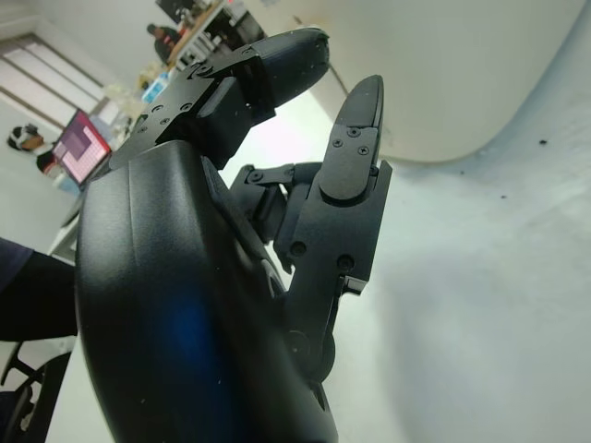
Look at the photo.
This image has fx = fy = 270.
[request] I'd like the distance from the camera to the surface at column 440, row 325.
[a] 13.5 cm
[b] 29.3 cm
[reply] a
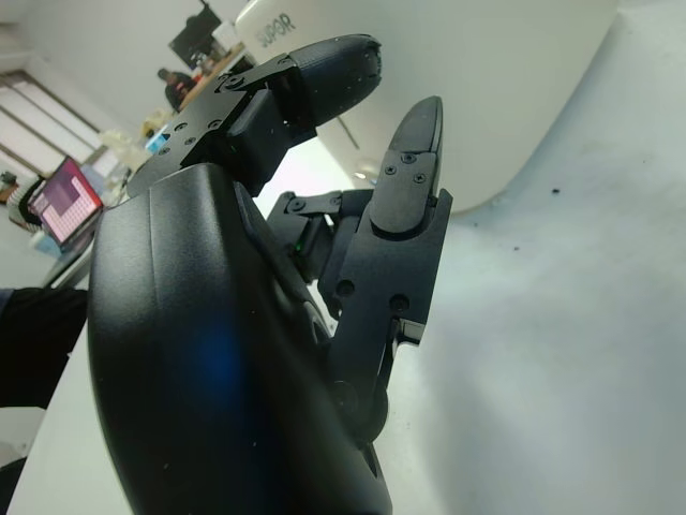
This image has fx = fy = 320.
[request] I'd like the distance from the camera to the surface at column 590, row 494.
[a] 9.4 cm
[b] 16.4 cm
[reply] a
